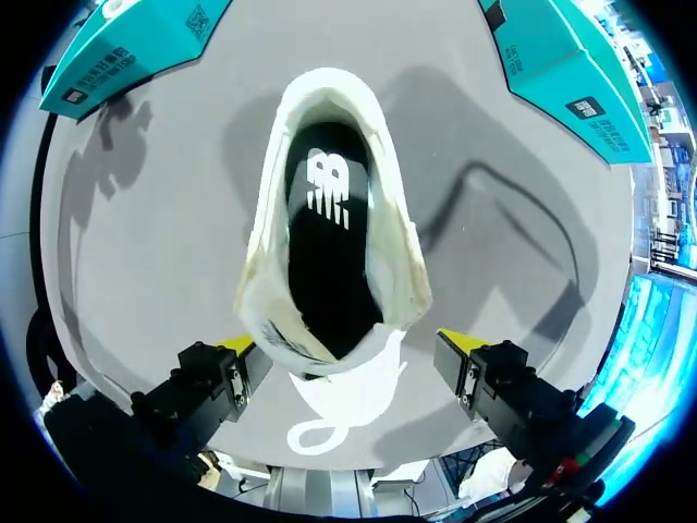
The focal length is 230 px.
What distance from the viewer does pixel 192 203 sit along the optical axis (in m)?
0.19

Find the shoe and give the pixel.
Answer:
[396,262]

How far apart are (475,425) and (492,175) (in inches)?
15.40

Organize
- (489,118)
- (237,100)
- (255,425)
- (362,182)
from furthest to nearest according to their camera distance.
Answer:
(255,425) > (489,118) > (237,100) > (362,182)

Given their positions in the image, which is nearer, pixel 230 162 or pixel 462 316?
pixel 230 162

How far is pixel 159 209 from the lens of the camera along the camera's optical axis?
187mm

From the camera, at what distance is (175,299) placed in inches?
7.97

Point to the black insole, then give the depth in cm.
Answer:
[326, 250], 16.7 cm

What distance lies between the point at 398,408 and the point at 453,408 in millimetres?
92

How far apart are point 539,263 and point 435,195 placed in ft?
0.61

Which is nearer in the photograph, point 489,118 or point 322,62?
point 322,62

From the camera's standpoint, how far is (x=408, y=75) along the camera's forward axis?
0.19 m

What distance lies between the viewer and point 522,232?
22.6 cm

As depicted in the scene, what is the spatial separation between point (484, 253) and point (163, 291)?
0.37m

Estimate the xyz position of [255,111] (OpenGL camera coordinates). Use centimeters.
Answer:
(-9.7, 13.8, -18.4)

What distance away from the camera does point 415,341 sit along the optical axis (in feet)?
0.76

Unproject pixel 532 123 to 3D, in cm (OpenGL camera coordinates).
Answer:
(24.2, 17.3, -20.7)

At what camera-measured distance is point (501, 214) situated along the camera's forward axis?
220 mm

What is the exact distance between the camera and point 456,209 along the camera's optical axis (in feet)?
0.70
